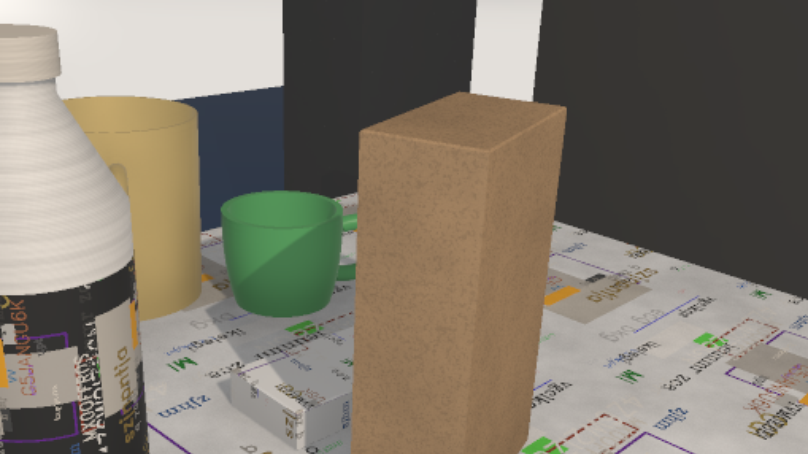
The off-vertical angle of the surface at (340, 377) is 90 degrees.
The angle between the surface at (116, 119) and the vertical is 1 degree.
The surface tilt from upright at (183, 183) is 1 degree.
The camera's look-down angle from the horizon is 19 degrees.
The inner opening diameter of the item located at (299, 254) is 0.06m.
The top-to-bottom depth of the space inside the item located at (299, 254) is 0.05m.
